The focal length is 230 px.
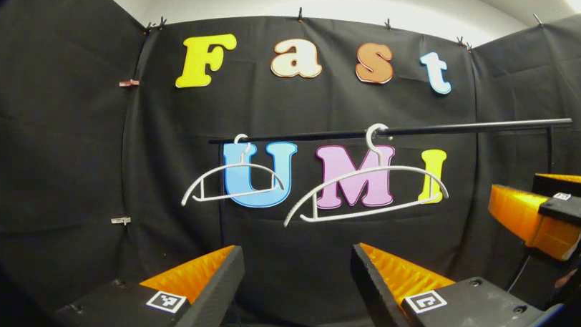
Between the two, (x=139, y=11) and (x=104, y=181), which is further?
(x=139, y=11)

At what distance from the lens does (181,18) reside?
3.030 ft

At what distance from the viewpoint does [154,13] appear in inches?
36.94

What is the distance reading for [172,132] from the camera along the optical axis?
89.9cm

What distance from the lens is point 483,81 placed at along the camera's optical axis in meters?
0.834

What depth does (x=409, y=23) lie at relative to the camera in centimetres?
91.4

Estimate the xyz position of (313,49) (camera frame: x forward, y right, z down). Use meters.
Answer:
(0.899, 0.102, -0.577)

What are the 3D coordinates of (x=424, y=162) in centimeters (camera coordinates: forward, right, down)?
(88.3, 58.7, 1.1)

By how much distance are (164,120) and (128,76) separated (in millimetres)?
381

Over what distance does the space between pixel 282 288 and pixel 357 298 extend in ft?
1.180

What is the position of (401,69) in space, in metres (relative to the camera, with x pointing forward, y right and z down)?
(0.887, 0.515, -0.482)

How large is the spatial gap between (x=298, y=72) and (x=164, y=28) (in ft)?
2.774

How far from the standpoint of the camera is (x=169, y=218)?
35.40 inches

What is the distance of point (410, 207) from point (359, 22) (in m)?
1.030

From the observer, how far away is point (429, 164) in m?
0.880

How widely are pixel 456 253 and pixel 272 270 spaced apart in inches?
36.92

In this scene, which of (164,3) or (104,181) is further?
(164,3)

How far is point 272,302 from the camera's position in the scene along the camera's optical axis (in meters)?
0.879

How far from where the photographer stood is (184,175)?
35.43 inches

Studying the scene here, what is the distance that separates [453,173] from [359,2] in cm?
114.8
